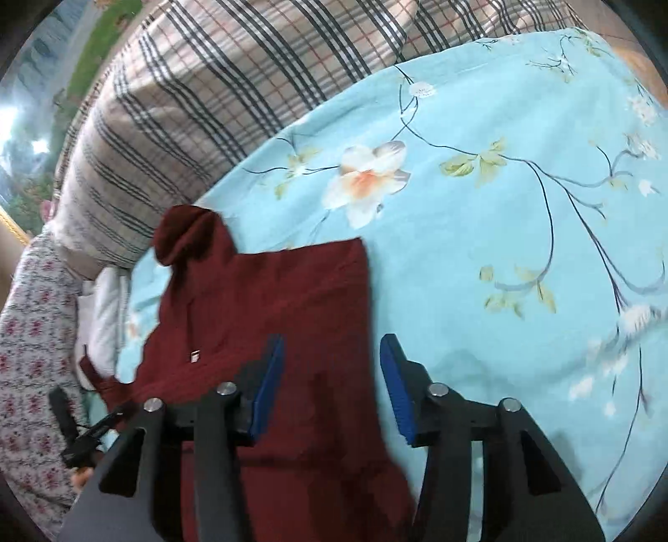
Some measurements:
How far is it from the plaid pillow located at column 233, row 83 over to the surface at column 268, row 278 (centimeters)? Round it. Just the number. 31
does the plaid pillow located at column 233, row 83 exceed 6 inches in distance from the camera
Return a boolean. true
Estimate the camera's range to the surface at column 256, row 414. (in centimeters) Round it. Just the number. 7
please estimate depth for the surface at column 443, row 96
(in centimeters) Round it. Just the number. 24
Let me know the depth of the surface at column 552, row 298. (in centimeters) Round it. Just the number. 12
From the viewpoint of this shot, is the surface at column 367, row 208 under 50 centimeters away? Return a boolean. true
